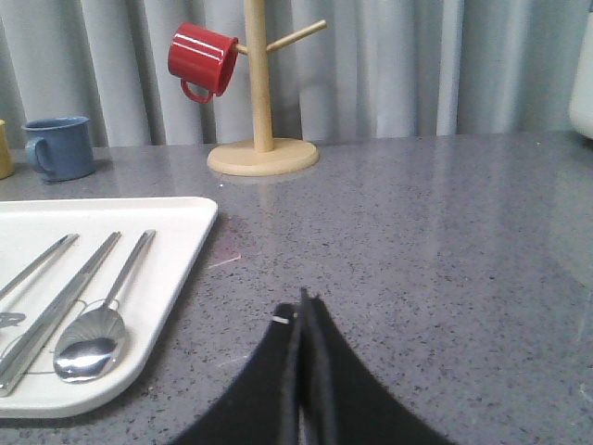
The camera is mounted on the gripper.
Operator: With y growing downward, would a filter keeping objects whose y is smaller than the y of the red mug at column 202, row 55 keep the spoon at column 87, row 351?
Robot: no
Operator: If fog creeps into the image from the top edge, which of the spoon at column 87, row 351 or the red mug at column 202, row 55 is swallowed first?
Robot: the red mug
